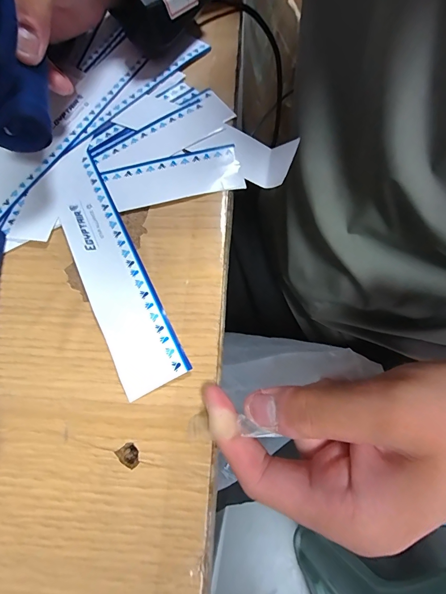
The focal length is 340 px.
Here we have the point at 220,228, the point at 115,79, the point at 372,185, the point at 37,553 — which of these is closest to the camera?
the point at 37,553

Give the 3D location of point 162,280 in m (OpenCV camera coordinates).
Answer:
(-0.034, -0.009, 0.193)

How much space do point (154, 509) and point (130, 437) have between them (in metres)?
0.033

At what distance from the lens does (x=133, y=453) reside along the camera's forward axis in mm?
162

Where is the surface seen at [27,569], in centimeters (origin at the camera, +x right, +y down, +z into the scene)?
(-8.2, 11.5, 14.3)

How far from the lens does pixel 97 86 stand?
10.13 inches

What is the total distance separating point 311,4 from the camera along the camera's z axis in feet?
0.666

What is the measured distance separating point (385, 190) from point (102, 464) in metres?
0.226

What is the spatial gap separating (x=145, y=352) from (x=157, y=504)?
0.068 metres

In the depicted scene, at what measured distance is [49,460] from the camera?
159mm

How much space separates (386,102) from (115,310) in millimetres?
188

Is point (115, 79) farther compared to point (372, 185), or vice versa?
point (115, 79)

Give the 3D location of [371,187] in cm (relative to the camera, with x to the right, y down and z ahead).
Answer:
(10.2, -7.5, 23.4)

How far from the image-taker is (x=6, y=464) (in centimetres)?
15.9

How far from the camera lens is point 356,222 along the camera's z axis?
26.6cm

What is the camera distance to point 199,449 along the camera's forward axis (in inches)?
6.19

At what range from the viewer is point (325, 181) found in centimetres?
26.1

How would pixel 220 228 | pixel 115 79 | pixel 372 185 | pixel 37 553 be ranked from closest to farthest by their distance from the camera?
pixel 37 553, pixel 220 228, pixel 372 185, pixel 115 79

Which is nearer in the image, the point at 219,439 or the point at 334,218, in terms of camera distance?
the point at 219,439

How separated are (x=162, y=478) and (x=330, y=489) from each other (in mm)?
73

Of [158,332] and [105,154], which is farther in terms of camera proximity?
[105,154]

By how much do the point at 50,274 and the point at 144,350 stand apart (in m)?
0.076

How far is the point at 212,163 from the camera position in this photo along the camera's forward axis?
0.223 metres
